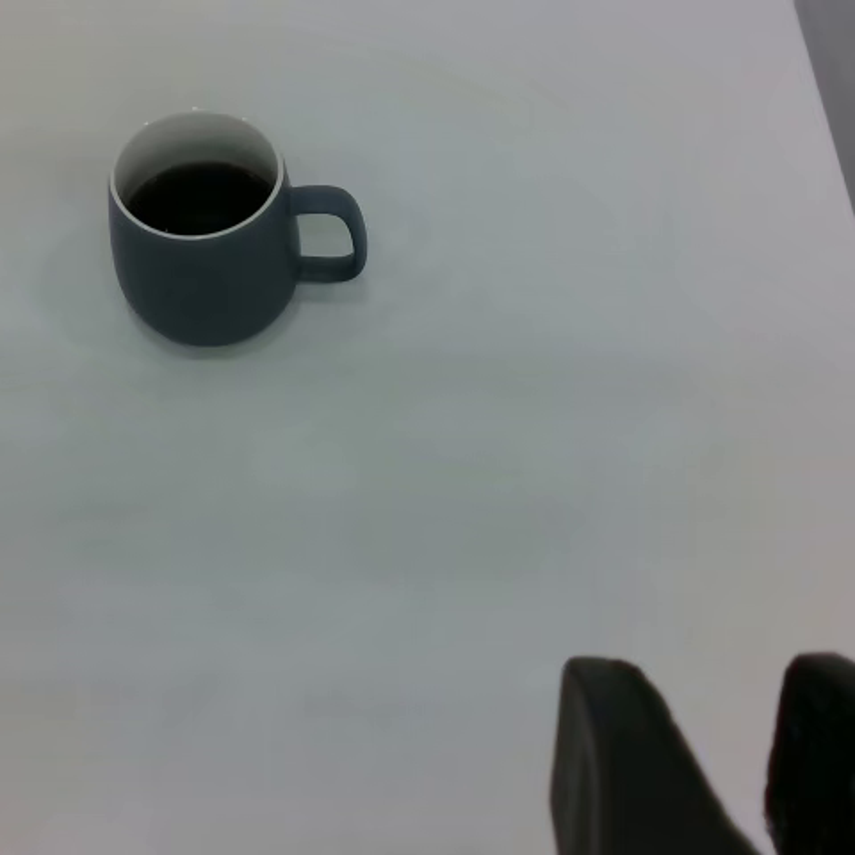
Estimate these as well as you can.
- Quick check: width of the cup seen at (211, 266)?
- Just about 10.1 centimetres.
